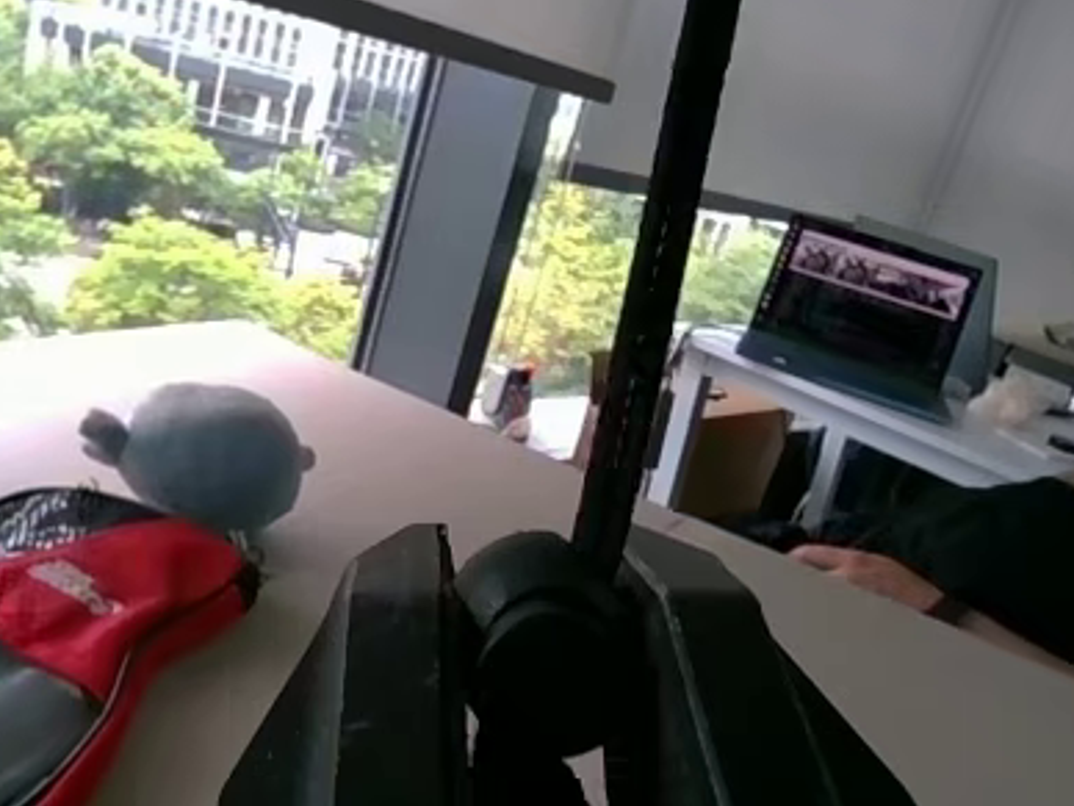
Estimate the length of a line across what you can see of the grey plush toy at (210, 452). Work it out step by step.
Actual size ≈ 8.3 cm
Opposite edges: (132, 413), (298, 496)
Apparent size = sqrt((298 - 132)^2 + (496 - 413)^2) = 186 px
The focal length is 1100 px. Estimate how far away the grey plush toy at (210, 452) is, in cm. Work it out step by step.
Depth = focal length * actual size / apparent size = 1100 * 8.3 / 186 = 49.1 cm
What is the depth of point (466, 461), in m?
0.707
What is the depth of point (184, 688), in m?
0.396
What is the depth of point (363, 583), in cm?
8.5
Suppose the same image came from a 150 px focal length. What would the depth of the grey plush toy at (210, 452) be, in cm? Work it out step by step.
Depth = focal length * actual size / apparent size = 150 * 8.3 / 186 = 6.7 cm
